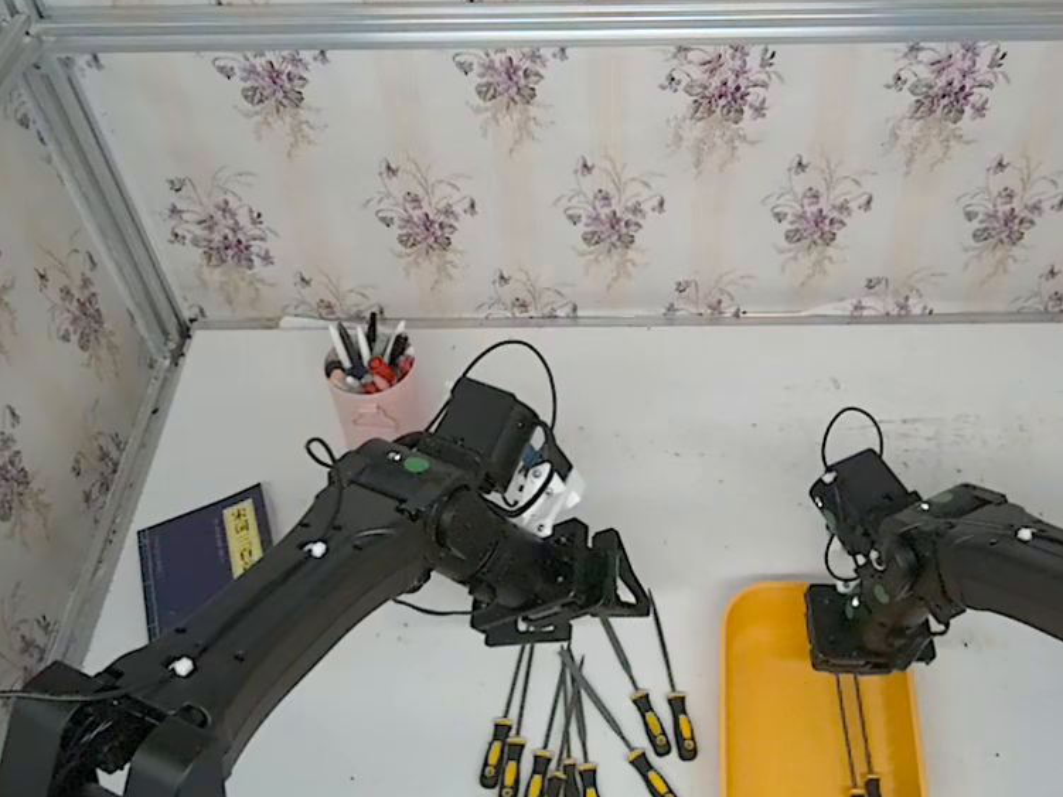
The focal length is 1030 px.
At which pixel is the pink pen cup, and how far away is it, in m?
(364, 419), 1.038 m
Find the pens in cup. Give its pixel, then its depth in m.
(358, 361), 1.063 m
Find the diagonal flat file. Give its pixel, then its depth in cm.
(658, 786), 87.2 cm
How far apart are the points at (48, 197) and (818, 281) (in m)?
0.841
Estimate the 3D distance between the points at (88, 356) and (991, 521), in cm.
93.5
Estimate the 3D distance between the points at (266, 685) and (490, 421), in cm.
24.0
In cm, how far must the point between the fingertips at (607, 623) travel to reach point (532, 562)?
11.8
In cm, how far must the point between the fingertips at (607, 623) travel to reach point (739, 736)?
18.2
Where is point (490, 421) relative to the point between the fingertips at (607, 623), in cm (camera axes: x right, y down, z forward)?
-7.5, -16.0, -13.3
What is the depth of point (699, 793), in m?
0.873
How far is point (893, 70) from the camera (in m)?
1.040
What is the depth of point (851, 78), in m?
1.053
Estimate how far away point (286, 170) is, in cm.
110.7
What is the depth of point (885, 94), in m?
1.059
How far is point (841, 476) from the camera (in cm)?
78.6
